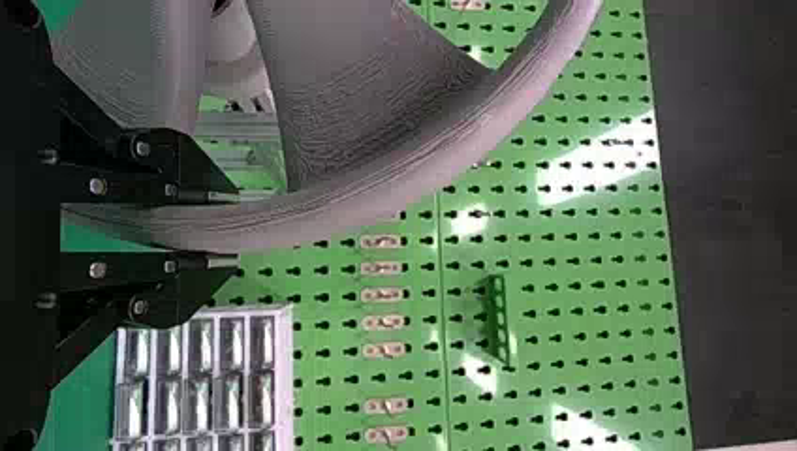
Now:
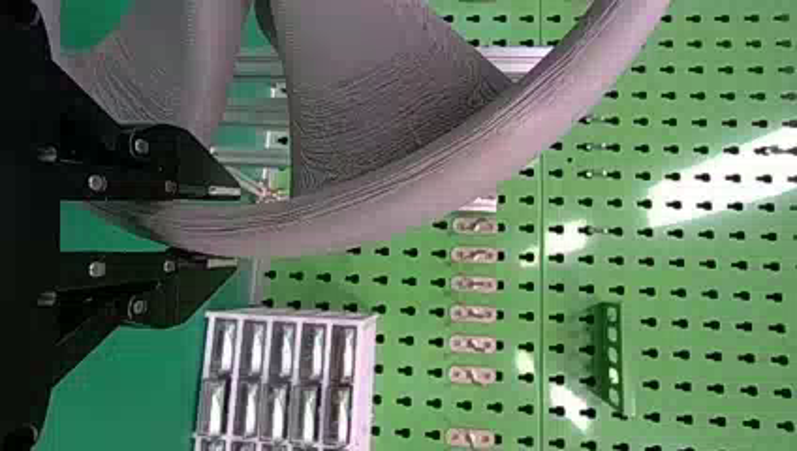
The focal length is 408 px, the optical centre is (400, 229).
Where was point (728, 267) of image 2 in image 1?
[586, 238]
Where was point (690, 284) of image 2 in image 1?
[558, 254]
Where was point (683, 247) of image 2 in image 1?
[552, 223]
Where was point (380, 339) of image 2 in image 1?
[297, 326]
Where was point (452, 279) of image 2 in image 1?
[361, 265]
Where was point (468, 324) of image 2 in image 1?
[378, 304]
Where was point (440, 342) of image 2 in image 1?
[354, 324]
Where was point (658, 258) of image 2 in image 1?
[533, 234]
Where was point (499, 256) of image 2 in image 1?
[402, 241]
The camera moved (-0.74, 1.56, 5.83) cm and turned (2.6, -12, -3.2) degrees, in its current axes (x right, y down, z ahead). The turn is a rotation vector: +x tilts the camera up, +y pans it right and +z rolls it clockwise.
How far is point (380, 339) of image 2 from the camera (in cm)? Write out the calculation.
In image 1: (297, 326)
Lens distortion: small
With the camera's turn undone = (297, 326) rotated by (-2.6, 12, 3.2) degrees = (378, 339)
Shift in x = 378 - 380 = -2 px, too small to triangulate
Depth: about 69.8 cm
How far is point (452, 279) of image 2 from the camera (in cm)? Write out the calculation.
In image 1: (361, 265)
Lens distortion: small
With the camera's turn undone = (361, 265) rotated by (-2.6, 12, 3.2) degrees = (444, 284)
Shift in x = 444 - 452 = -8 px, too small to triangulate
Depth: about 69.8 cm
